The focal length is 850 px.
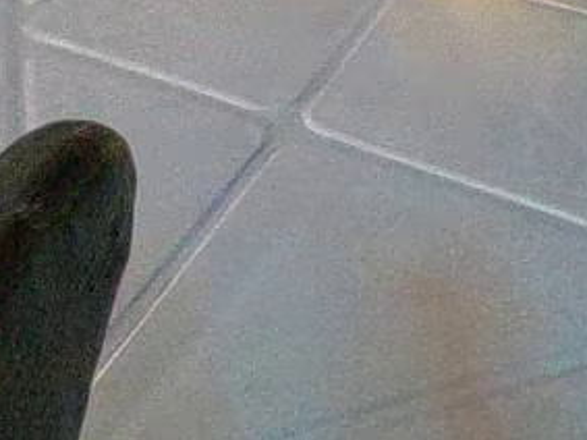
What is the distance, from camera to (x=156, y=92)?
239 mm

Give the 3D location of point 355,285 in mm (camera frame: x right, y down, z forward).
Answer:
(13, 13, 175)

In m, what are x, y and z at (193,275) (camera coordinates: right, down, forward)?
(-0.020, 0.011, 0.178)

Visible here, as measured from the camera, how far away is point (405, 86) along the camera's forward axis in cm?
23.8

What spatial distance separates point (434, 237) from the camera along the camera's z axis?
0.186 metres

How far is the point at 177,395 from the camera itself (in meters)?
0.154

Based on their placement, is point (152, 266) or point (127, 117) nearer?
point (152, 266)

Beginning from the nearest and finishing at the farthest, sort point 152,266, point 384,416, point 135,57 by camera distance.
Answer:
1. point 384,416
2. point 152,266
3. point 135,57

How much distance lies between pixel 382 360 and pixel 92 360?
7.6 centimetres

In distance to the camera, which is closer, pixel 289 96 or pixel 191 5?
pixel 289 96

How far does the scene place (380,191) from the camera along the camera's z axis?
199 mm

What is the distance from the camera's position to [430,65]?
0.808ft

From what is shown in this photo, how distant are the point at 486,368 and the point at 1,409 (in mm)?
106

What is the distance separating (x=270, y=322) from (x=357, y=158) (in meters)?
0.059

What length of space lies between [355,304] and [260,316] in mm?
19

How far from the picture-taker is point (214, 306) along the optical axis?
0.561 feet

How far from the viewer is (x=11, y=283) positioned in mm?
71

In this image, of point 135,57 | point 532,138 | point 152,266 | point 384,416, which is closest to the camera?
point 384,416

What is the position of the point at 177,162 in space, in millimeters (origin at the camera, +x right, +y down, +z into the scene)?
(-29, -15, 211)

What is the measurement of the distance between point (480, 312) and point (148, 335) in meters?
0.064

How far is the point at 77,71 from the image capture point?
25.1 cm

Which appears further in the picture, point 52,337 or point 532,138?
point 532,138

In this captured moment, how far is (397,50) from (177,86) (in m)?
0.067
